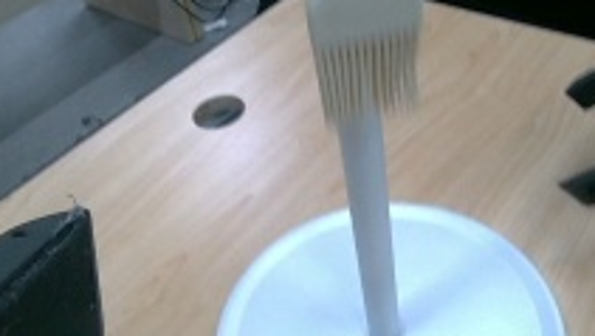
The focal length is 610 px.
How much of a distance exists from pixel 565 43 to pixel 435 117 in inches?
6.16

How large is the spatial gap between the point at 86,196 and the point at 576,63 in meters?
0.44

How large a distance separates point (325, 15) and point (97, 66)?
1880mm

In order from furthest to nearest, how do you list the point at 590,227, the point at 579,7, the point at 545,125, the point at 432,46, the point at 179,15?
the point at 179,15, the point at 579,7, the point at 432,46, the point at 545,125, the point at 590,227

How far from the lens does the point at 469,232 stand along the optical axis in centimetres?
41.2

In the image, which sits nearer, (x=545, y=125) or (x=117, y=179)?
(x=545, y=125)

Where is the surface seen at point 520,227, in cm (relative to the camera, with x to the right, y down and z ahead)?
(15.4, 4.1, 41.7)

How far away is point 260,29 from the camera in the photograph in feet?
2.22

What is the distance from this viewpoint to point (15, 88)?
1.89m

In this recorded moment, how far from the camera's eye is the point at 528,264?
0.38 meters

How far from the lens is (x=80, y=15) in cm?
219.3

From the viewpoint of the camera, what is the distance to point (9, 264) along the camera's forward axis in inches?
3.02

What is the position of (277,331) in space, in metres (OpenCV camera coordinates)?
(-0.012, 0.102, 0.375)

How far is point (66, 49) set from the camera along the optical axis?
2.02 metres

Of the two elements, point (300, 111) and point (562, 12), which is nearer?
point (300, 111)

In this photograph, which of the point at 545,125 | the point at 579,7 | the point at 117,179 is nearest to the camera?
the point at 545,125

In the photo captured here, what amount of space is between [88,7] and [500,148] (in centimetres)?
204.8

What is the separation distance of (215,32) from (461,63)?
1472mm

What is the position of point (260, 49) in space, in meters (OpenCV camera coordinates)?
(-0.038, -0.124, 0.648)

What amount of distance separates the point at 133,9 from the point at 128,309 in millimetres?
1765

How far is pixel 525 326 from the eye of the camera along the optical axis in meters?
0.35

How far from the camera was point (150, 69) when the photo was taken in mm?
1844

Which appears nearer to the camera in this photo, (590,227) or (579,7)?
(590,227)
